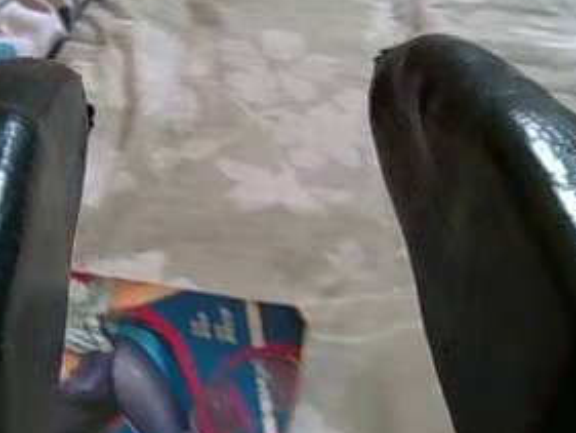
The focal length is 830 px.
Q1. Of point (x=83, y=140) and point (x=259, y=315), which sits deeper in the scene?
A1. Point (x=259, y=315) is the farther one.

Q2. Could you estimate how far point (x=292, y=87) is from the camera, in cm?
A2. It's about 47.5 centimeters away.

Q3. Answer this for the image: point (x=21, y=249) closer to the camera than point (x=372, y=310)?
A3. yes

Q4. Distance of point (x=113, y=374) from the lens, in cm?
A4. Point (x=113, y=374) sits about 33.6 centimeters away.

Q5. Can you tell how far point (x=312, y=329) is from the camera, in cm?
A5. 36.9 centimeters, roughly.

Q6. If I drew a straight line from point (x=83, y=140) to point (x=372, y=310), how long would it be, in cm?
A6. roughly 29.6 centimeters

